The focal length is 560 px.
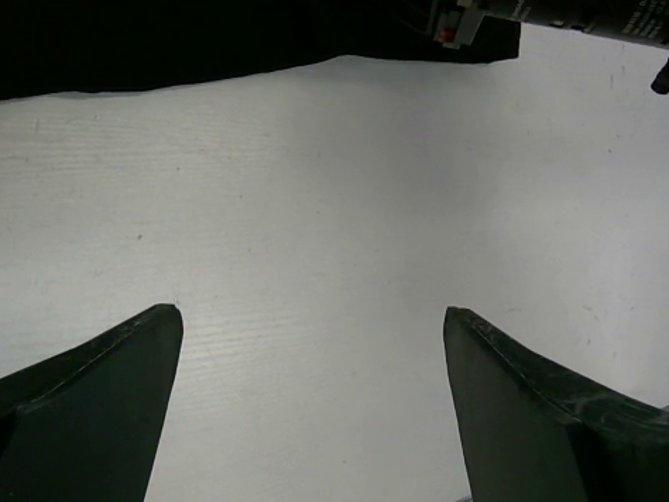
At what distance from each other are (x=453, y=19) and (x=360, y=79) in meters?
0.097

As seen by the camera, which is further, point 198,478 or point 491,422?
point 198,478

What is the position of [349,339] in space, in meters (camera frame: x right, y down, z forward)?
(0.011, 0.064, 0.401)

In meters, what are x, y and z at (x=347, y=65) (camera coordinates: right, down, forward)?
(0.009, -0.130, 0.389)

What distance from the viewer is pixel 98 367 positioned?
0.099 m

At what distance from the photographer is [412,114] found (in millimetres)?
423

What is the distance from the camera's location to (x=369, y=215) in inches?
15.96

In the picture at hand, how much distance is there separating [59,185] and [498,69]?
0.358 metres

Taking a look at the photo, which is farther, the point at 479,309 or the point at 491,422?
the point at 479,309

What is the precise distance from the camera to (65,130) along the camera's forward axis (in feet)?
0.964

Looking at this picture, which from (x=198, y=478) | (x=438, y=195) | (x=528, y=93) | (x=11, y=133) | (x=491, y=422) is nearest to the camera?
(x=491, y=422)

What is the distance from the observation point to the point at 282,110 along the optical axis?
36.4 centimetres

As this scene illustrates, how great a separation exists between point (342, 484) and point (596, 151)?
1.317 ft

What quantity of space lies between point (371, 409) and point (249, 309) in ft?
0.429

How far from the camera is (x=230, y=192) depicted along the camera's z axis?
1.136ft

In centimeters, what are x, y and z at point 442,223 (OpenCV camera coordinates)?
(8.6, -2.2, 44.5)

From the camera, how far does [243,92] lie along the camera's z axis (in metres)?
0.348

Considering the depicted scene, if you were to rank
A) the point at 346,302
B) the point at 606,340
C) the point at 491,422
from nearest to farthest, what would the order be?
the point at 491,422 < the point at 346,302 < the point at 606,340

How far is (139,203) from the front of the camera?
0.317m

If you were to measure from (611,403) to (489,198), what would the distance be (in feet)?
1.337

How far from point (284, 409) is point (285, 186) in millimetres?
150

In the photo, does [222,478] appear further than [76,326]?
Yes

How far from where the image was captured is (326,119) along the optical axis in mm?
382
